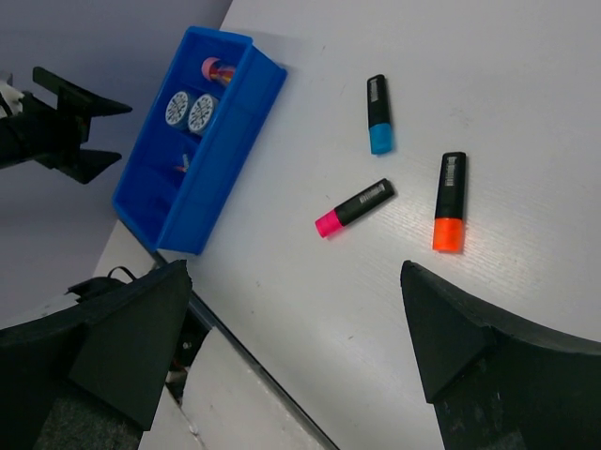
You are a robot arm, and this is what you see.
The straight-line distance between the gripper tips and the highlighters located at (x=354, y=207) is 30 centimeters.
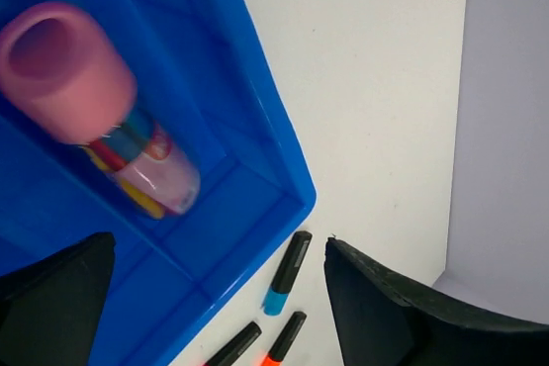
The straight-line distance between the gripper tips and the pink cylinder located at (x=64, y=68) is 9 centimeters.
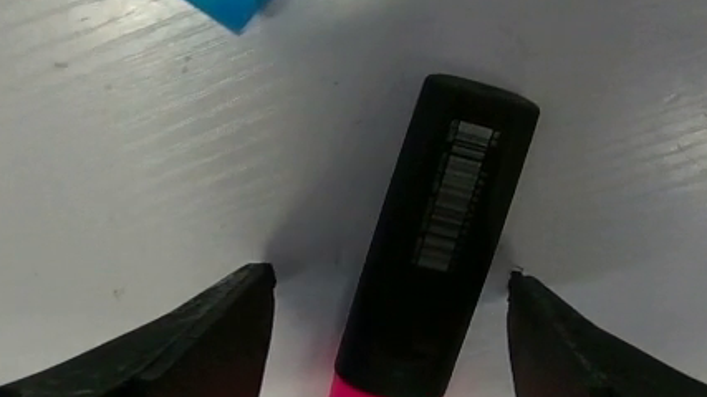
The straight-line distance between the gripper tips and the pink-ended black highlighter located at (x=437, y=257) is 2 centimeters.
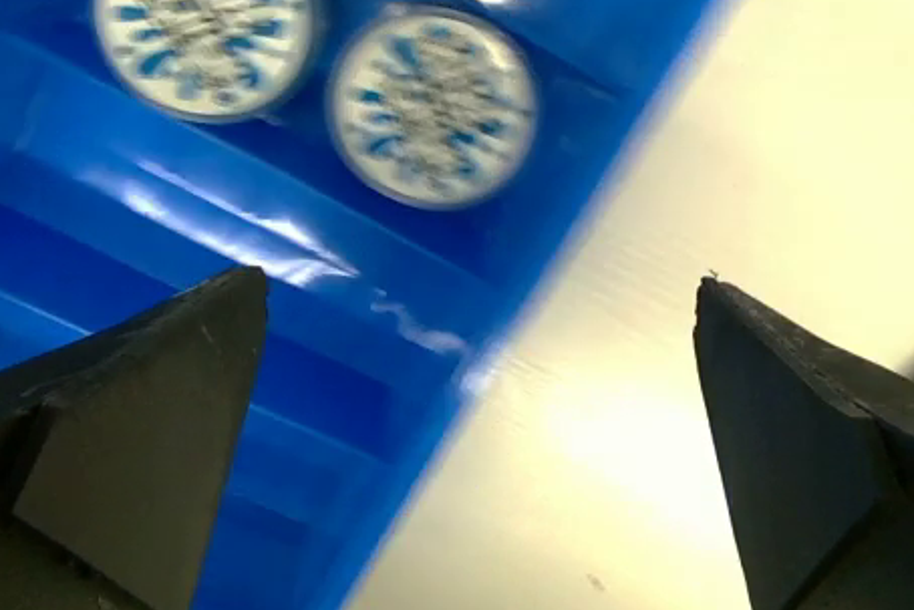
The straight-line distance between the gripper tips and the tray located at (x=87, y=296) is 21 centimeters.
